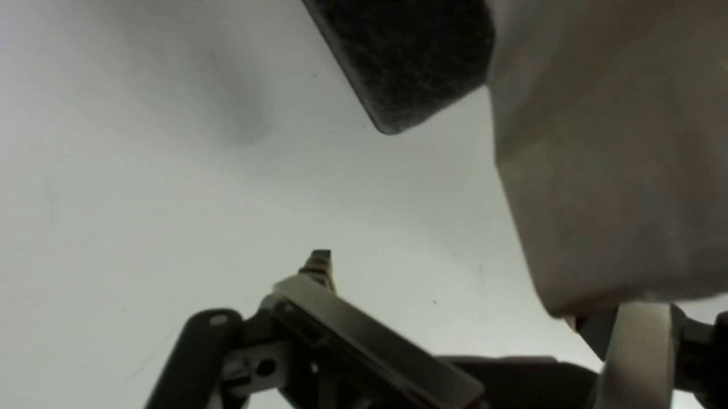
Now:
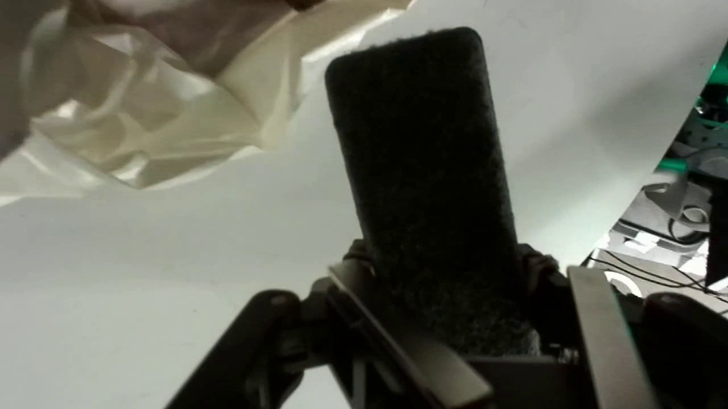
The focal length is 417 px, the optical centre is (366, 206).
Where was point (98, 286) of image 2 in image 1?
[341, 213]
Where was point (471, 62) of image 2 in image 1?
moved
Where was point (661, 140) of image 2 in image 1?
out of view
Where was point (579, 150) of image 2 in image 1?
out of view
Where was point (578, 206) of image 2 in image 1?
out of view
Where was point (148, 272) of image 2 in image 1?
[411, 220]
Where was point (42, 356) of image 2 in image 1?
[211, 285]
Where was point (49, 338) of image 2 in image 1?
[236, 262]
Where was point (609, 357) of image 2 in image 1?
on the gripper
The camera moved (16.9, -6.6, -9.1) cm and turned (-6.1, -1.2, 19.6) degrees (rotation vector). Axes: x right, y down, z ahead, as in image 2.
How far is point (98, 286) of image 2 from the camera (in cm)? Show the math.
Match in image 1: (341, 213)
Lens distortion: small
With the camera's turn undone = (341, 213) rotated by (6.1, 1.2, -19.6) degrees = (346, 176)
Shift in x = 346 - 98 = 248 px
Pixels from centre = 346 - 366 = -20 px
Depth = (focal length * move right - pixels from centre * move ahead) / shift = (417 * 16.9 - (-20) * (-9.1)) / 248 = (7047.3 - 182) / 248 = 6865.3 / 248 = 27.7 cm
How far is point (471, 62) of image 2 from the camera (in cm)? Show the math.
Match in image 1: it moved, so can't triangulate
Depth ~ 12.7 cm
